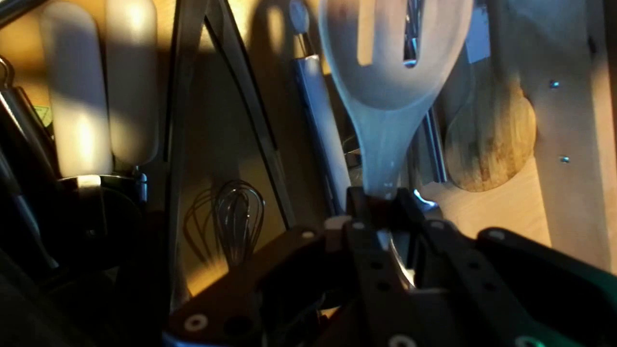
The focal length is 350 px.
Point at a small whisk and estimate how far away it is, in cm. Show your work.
Position in the image: (240, 212)
Endpoints: (215, 225), (262, 221)
Size in the image = sqrt((262 - 215)**2 + (225 - 221)**2) = 47 px
True size ~ 3.7 cm
Depth = focal length * true size / size in the image = 350 * 3.7 / 47 = 27.6 cm
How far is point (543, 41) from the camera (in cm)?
29.4
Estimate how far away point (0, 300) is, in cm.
11.5
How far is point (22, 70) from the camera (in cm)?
22.0
